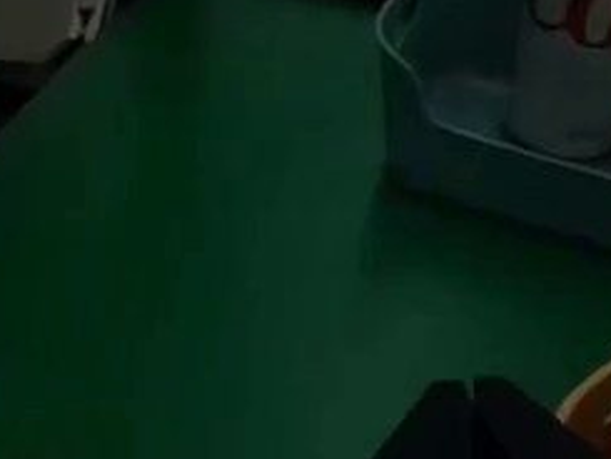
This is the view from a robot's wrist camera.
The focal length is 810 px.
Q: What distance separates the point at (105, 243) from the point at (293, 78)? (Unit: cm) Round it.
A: 17 cm
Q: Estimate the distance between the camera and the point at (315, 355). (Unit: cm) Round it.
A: 33 cm
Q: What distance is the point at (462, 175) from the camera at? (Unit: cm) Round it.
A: 38 cm
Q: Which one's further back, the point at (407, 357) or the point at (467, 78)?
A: the point at (467, 78)
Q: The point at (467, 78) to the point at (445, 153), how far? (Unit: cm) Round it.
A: 11 cm
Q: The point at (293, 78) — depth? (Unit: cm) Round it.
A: 48 cm
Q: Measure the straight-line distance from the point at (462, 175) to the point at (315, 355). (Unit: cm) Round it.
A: 12 cm
